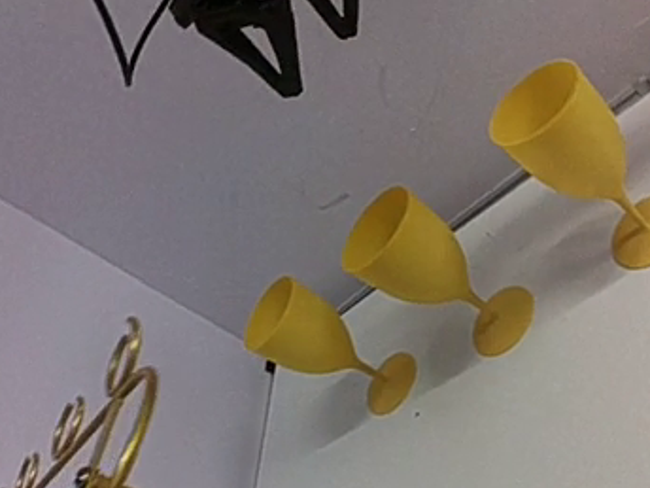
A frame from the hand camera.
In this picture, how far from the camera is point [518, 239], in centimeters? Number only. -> 64.4
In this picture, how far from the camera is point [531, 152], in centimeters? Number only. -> 42.9
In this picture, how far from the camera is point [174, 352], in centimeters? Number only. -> 89.9
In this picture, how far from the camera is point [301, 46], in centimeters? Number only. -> 67.9
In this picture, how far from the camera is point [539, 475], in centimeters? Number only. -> 45.4
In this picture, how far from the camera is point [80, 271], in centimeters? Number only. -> 87.2
